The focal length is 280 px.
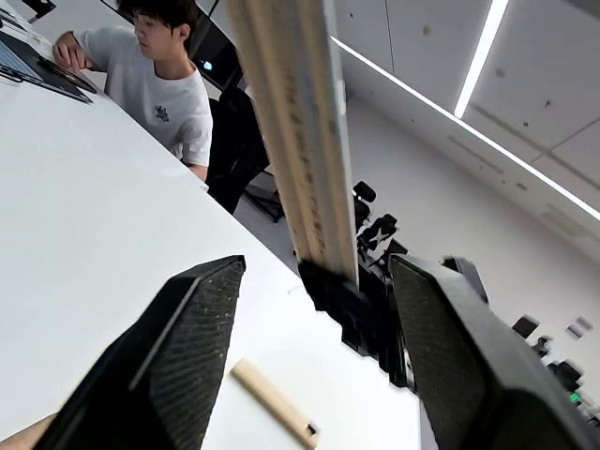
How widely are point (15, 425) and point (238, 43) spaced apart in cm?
27.6

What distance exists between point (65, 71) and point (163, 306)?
3.625 ft

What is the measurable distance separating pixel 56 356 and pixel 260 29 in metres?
0.295

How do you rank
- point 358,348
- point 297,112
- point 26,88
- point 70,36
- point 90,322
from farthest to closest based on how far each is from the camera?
point 70,36, point 26,88, point 90,322, point 358,348, point 297,112

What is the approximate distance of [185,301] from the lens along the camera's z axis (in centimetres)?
6.5

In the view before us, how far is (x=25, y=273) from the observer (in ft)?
0.913

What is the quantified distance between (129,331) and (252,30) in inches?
4.36

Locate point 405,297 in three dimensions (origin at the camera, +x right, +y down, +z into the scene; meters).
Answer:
(0.030, 0.017, 0.089)

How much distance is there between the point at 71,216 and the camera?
1.258 ft

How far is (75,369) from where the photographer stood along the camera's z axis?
9.50 inches

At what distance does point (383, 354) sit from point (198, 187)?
737mm

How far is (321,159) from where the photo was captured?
0.133 m

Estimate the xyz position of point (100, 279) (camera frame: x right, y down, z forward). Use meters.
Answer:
(-0.243, 0.043, 0.333)

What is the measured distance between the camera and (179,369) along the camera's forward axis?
60 mm

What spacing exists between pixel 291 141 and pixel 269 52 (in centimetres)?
3.5

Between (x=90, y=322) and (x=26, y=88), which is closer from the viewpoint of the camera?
(x=90, y=322)

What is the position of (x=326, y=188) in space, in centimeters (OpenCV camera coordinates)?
(0.9, -2.7, 14.2)

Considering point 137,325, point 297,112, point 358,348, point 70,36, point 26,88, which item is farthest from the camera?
point 70,36

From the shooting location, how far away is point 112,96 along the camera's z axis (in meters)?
0.963

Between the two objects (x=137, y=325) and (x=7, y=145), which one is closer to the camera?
(x=137, y=325)

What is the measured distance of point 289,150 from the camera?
0.134 metres

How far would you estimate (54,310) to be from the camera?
0.269m

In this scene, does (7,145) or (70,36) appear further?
(70,36)
